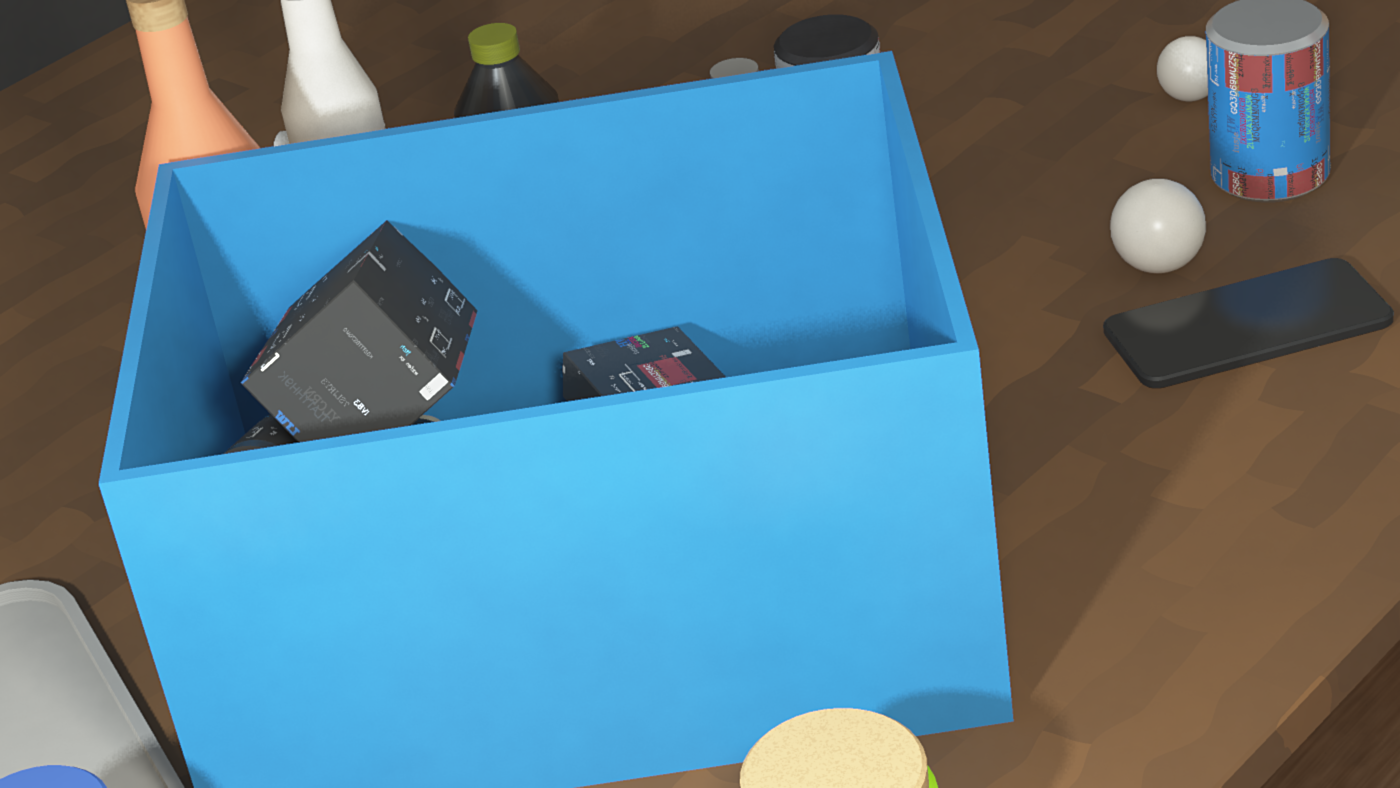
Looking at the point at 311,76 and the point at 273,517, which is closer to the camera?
the point at 273,517

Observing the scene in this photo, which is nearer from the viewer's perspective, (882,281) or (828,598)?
(828,598)

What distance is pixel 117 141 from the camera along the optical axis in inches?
79.56

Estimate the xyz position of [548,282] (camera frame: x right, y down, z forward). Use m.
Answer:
(-0.084, -0.062, 1.552)

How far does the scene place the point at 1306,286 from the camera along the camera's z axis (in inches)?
64.53

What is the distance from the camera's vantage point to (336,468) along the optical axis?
1.258 m

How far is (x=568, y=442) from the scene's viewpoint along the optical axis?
125.9 centimetres

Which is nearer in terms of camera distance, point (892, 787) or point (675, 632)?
point (892, 787)

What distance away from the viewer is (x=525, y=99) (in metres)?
1.715

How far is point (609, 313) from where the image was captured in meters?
1.566

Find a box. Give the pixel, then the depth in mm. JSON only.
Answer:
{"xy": [365, 344], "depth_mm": 1359}

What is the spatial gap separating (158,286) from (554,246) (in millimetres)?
234

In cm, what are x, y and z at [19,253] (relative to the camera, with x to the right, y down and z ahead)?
(-46.5, -9.6, 190.1)

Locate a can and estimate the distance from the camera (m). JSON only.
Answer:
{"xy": [1268, 99], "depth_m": 1.693}

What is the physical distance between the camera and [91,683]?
148.9 centimetres

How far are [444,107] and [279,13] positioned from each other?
24.0cm

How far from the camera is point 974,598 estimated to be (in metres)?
1.325

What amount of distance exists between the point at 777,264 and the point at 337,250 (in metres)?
0.244

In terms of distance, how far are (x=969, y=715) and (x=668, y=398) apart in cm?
24.3
